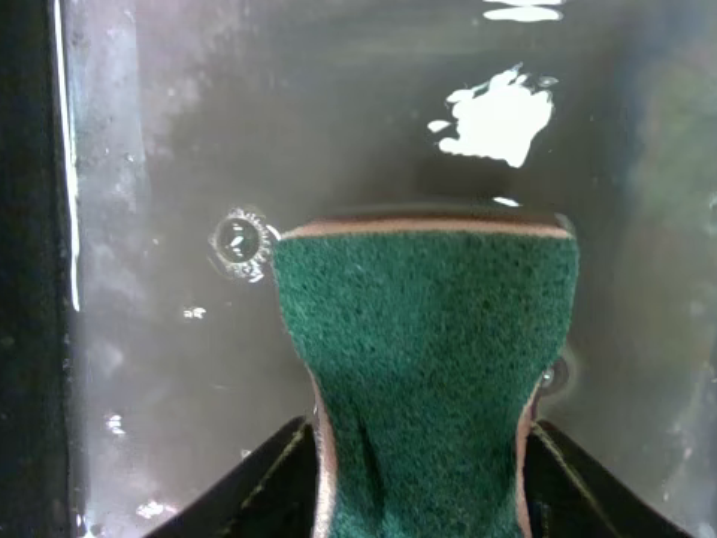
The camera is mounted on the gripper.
tool-frame up/down offset to the green sponge: up by 3.1 cm
the green sponge depth (from camera): 8.4 cm
